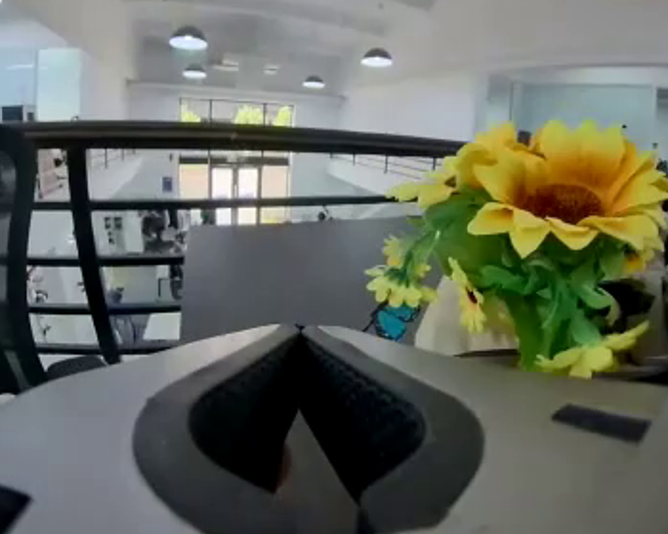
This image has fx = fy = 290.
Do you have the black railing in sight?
yes

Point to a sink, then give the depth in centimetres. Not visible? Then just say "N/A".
N/A

